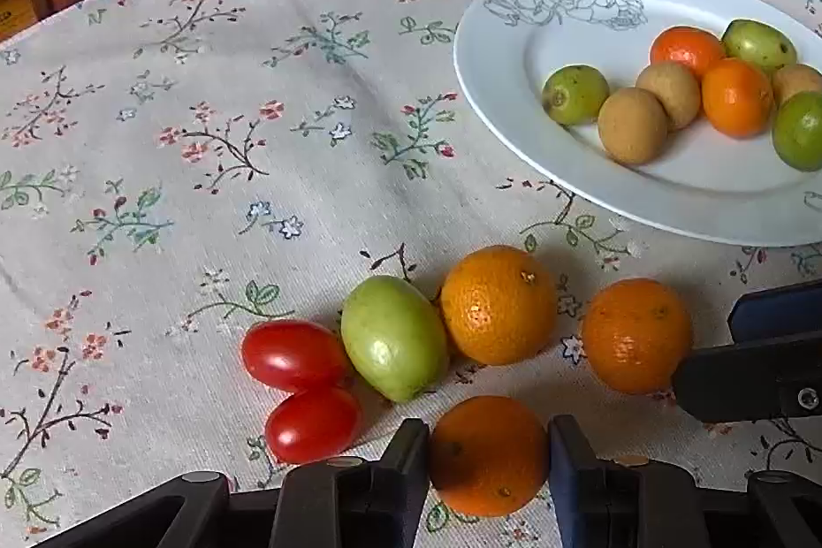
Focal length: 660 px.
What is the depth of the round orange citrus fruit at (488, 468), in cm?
15.6
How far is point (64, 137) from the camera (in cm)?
24.4
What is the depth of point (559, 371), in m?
0.194
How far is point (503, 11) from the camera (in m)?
0.292
